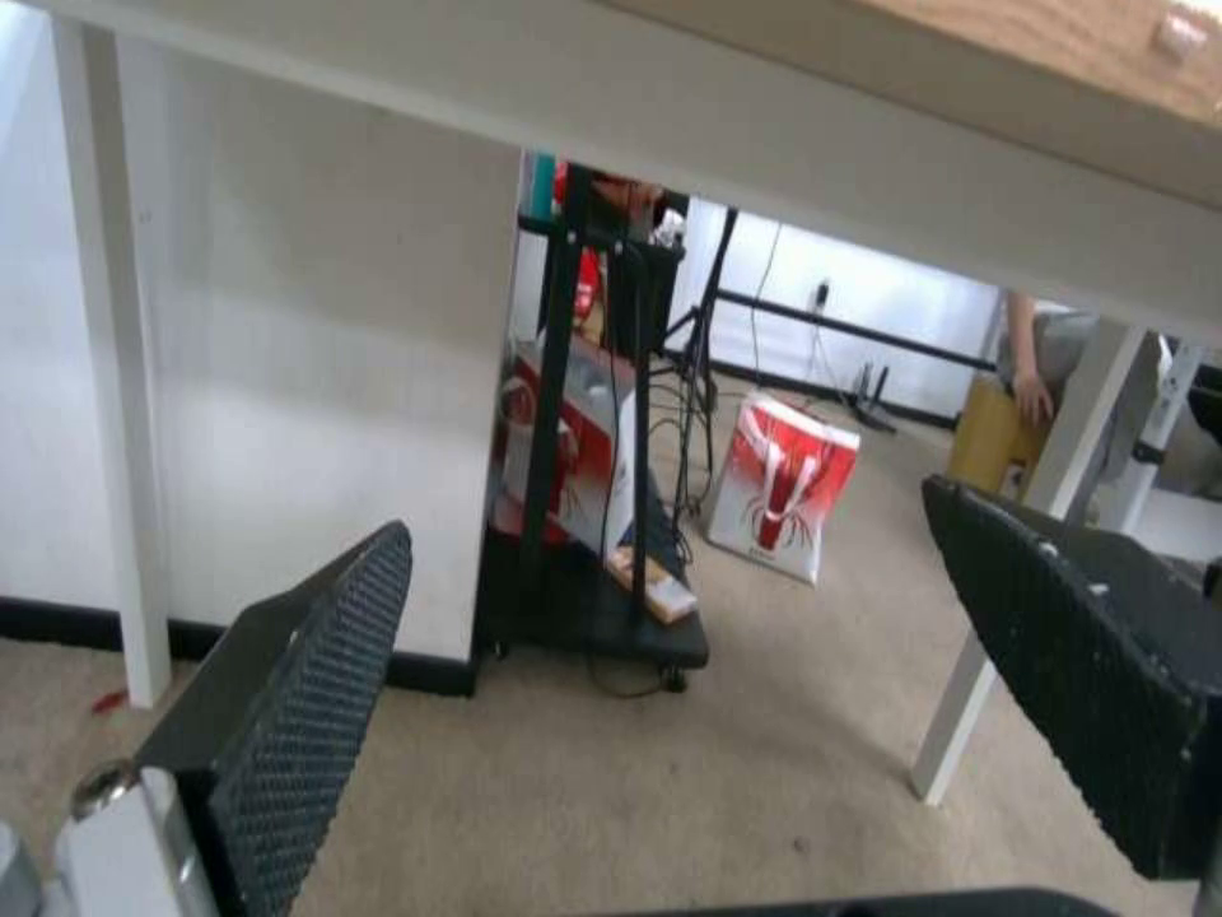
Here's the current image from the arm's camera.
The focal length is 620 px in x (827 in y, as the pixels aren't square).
[request] Determine whether the red-and-white bag at (787, 469) is narrower than 0.1m. True or false?
[reply] False
[request] What's the camera's distance to the black rack at (545, 594)?
[reply] The camera is 1.09m from the black rack at (545, 594).
